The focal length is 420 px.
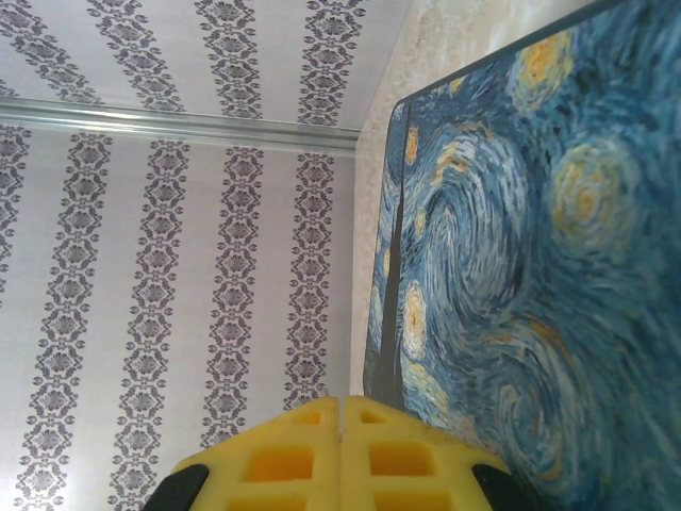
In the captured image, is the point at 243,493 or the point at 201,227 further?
the point at 201,227

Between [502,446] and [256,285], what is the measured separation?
2.271ft

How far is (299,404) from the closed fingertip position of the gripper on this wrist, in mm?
665

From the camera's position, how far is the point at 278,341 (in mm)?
734

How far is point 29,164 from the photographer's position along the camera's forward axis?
2.368 ft

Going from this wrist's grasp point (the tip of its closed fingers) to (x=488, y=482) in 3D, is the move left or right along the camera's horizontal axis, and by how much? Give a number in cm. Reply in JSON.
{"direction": "right", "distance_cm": 2.0}

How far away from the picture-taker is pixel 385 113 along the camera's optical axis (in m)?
0.522

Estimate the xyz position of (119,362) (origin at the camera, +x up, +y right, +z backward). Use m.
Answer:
(-0.170, -0.368, -0.691)

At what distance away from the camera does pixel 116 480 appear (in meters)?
0.662

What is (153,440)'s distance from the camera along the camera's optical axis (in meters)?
0.679

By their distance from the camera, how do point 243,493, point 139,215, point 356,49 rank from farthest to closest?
point 139,215, point 356,49, point 243,493

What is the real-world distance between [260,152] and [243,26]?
0.900ft

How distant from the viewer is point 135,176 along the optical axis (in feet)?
2.447

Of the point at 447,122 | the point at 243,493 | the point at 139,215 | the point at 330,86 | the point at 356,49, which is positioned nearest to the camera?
the point at 243,493

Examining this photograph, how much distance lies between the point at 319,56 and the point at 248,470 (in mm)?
606

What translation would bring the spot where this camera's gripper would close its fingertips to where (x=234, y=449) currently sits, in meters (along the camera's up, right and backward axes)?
(0.004, -0.018, 0.025)

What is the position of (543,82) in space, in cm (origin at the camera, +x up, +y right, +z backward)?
(2.9, 3.3, -6.8)

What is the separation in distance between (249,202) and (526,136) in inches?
28.72

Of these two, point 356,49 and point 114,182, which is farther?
point 114,182

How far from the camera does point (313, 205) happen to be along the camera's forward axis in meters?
0.784

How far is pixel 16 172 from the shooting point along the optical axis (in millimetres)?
717

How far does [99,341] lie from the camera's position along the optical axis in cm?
69.2

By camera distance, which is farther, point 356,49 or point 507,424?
point 356,49

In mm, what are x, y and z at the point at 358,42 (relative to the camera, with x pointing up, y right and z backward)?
(288, 23, -549)

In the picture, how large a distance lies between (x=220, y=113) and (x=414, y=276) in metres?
0.714

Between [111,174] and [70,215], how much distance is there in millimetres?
99

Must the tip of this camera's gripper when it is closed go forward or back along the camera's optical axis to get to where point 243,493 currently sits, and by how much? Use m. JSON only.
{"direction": "back", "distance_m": 0.035}
